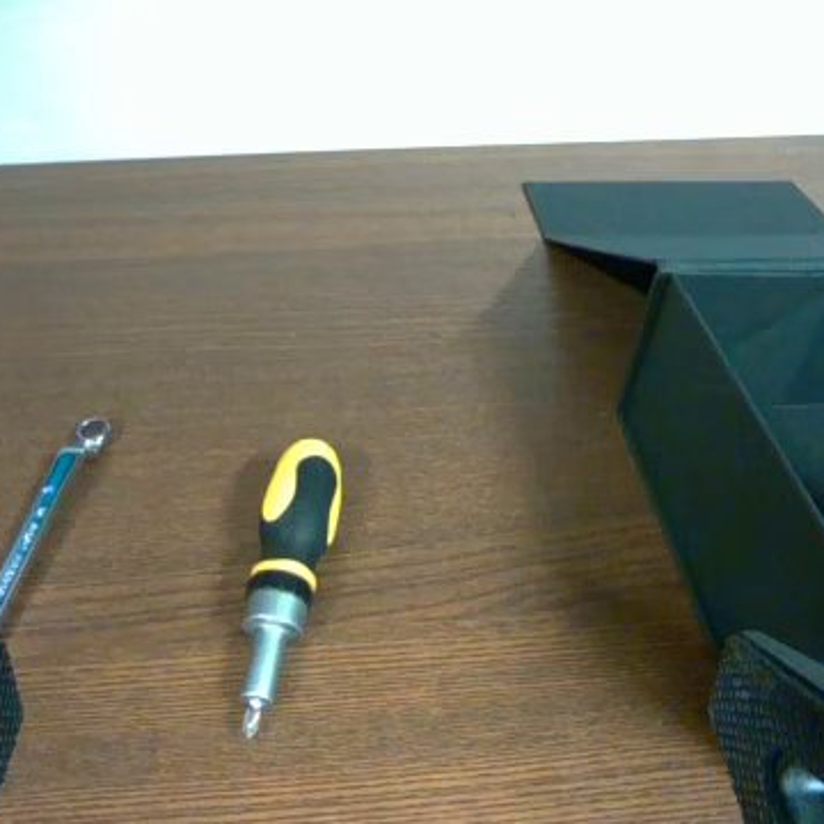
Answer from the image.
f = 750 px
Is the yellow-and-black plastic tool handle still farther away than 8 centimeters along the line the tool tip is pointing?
yes
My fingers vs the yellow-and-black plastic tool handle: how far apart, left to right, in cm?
left by 2.4 centimeters
